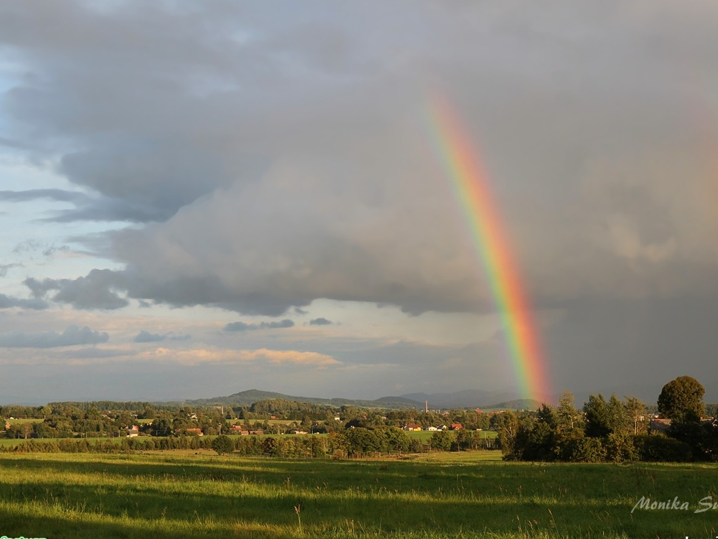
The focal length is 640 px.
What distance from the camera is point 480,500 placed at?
2038 centimetres

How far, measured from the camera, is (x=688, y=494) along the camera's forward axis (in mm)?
21466

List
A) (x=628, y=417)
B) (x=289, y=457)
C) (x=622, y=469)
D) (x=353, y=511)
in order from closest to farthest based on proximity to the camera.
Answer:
(x=353, y=511) < (x=622, y=469) < (x=289, y=457) < (x=628, y=417)

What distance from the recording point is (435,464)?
41.3m

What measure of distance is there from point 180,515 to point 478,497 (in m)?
9.44

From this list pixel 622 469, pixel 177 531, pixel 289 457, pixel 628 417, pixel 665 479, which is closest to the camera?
pixel 177 531

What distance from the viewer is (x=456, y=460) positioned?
55.0 m

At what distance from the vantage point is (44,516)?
1649 centimetres

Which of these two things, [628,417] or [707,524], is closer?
[707,524]

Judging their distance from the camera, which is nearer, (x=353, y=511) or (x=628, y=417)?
(x=353, y=511)

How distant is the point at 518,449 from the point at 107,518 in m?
50.0

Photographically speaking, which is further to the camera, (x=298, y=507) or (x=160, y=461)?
(x=160, y=461)

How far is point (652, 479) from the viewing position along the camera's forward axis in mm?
26085

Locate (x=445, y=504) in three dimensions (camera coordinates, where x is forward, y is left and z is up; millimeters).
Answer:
(19753, -2659, -7203)

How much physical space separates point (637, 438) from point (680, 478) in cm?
2302

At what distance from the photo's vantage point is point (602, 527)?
15786 millimetres

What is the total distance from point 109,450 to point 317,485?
57.3m

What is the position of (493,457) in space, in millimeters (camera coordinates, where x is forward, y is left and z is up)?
(73213, -15431, -21439)

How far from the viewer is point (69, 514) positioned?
16.9 meters

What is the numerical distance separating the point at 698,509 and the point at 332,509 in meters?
10.6

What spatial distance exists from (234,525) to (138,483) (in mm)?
9382

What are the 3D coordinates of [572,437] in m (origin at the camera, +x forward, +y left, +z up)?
(51.32, -17.15, -13.52)

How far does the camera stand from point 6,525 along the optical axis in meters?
15.5
